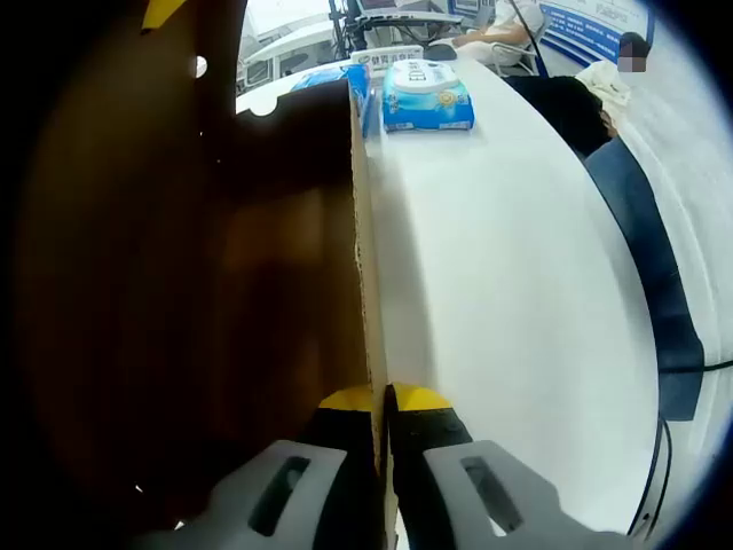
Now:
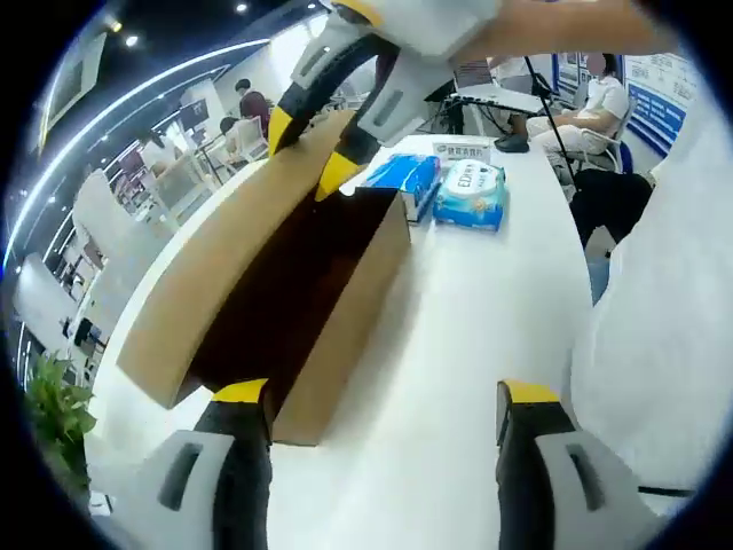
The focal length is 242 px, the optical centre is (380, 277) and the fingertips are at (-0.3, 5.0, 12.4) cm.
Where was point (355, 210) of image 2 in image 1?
[283, 126]
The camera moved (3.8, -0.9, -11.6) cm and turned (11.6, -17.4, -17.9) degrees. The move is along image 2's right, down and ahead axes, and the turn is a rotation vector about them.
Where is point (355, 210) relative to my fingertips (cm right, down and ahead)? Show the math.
Same point in image 1: (283, 126)
Lens distortion: too large to triangulate
Estimated depth: about 31.8 cm
Right of the camera: about -3.4 cm
Down from the camera: about -9.2 cm
From the fingertips = (right, down, depth) - fingertips = (-3.4, -9.2, 31.8) - (-0.3, 5.0, 12.4) = (-3.1, -14.2, 19.4) cm
Between the fingers? no
